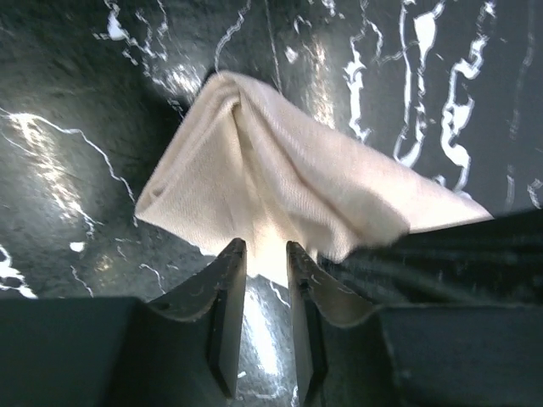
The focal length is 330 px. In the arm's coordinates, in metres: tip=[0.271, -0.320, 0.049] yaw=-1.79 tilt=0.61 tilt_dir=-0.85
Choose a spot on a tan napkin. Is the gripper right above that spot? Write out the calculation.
Tan napkin: pixel (249, 170)
Where the gripper would land: (257, 235)
Gap right in the picture ~ -0.002 m
Gap up in the picture ~ 0.033 m
Picture right, in the arm's axes = (cos(yaw), sin(yaw)) = (cos(-1.79), sin(-1.79)) = (-0.217, -0.976)
Picture up, in the arm's axes = (-sin(yaw), cos(yaw)) = (0.976, -0.217)
Move = gap right * picture right + gap up * picture up = -0.002 * (-0.217, -0.976) + 0.033 * (0.976, -0.217) = (0.033, -0.005) m
Goal = tip + move = (0.271, -0.320) + (0.033, -0.005) = (0.304, -0.325) m
Distance to move = sqrt(0.033**2 + (-0.005)**2) = 0.033 m
Lined up (within 0.02 m)? 0.033 >= 0.02, so no
